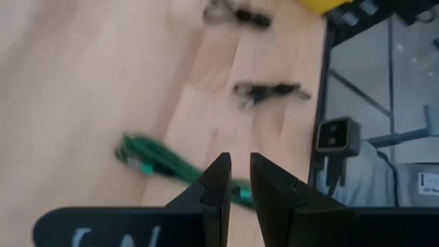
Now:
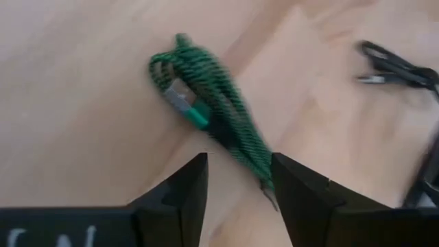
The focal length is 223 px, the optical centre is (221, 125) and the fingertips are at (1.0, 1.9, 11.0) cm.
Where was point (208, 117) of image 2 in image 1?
[154, 168]
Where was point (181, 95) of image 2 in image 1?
[136, 161]
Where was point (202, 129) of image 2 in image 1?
[153, 175]
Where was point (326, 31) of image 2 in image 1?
[210, 90]
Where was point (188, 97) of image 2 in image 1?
[139, 160]
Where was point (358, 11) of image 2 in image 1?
[227, 68]
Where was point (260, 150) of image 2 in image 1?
[191, 173]
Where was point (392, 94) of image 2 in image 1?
[272, 103]
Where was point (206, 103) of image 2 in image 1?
[150, 159]
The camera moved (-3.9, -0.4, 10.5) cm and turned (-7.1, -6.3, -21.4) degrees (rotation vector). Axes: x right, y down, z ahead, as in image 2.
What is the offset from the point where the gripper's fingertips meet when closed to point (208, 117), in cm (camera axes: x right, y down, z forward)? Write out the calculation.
Match in image 1: (154, 168)
Lens distortion: small
With the camera's turn undone = (154, 168) rotated by (7.1, 6.3, 21.4) degrees = (174, 118)
Disparity in x = 174 - 208 = -34 px
Pixels from centre = 174 - 221 = -47 px
Depth = (focal length × move right - pixels from centre × move ahead) / disparity = (223 × (-3.9) - (-47) × 10.5) / (-34) = (-869.7 - (-493.5)) / (-34) = -376.2 / (-34) = 11.1 cm
Right of the camera = (x - centre x) × depth / focal length = (208 - 221) × 11.1 / 223 = -0.6 cm
Down from the camera = (y - centre y) × depth / focal length = (117 - 125) × 11.1 / 223 = -0.4 cm
From the fingertips = (right, down, depth) - fingertips = (-0.6, -0.4, 11.1) - (1.0, 1.9, 11.0) = (-1.6, -2.3, 0.1) cm
If I closed now, would that point be between the fingertips? no
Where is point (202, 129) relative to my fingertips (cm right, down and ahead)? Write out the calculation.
Match in image 1: (153, 175)
Lens distortion: small
With the camera's turn undone = (153, 175) rotated by (7.1, 6.3, 21.4) degrees = (171, 124)
Disparity in x = 171 - 202 = -31 px
Pixels from centre = 171 - 221 = -50 px
Depth = (focal length × move right - pixels from centre × move ahead) / disparity = (223 × (-3.9) - (-50) × 10.5) / (-31) = (-869.7 - (-525)) / (-31) = -344.7 / (-31) = 11.1 cm
Right of the camera = (x - centre x) × depth / focal length = (202 - 221) × 11.1 / 223 = -0.9 cm
Down from the camera = (y - centre y) × depth / focal length = (129 - 125) × 11.1 / 223 = 0.2 cm
From the fingertips = (right, down, depth) - fingertips = (-0.9, 0.2, 11.1) - (1.0, 1.9, 11.0) = (-1.9, -1.7, 0.1) cm
If I closed now, would that point be between the fingertips? maybe
